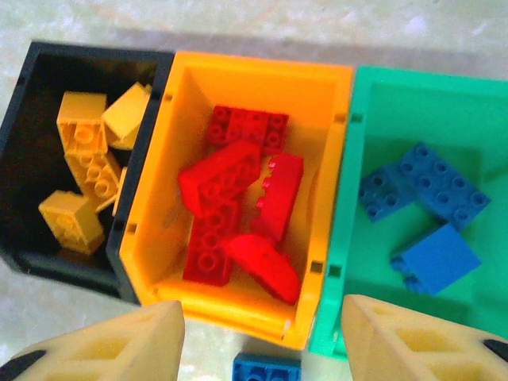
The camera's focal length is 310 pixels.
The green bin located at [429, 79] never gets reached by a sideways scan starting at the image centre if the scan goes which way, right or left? left
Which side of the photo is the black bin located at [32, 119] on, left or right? left
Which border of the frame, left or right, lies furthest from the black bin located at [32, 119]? right
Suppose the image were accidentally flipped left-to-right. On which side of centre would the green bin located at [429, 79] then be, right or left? left
